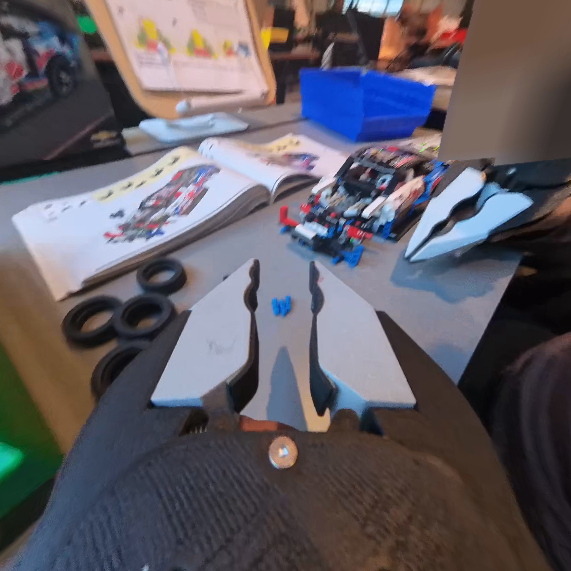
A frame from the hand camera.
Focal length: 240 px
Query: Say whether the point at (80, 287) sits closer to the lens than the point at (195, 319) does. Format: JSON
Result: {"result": false}
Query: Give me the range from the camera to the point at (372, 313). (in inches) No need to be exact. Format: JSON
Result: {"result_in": 4}
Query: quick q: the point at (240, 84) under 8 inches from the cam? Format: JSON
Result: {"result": false}
